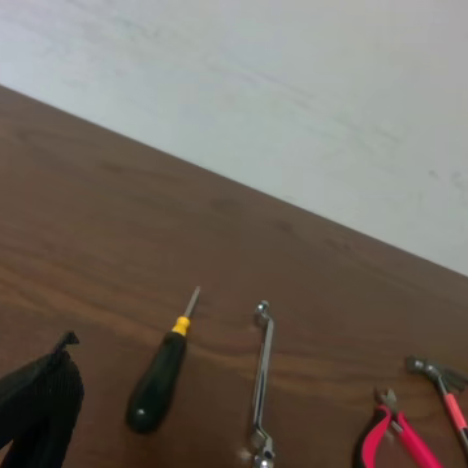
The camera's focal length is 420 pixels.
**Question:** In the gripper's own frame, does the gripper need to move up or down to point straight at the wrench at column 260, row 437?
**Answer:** down

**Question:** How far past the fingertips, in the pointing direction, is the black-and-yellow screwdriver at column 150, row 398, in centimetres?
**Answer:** roughly 12cm

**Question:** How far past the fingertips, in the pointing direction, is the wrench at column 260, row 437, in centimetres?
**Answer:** roughly 12cm

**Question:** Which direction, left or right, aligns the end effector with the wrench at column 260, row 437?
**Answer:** left

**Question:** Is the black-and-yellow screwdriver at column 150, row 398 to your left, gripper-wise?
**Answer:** yes

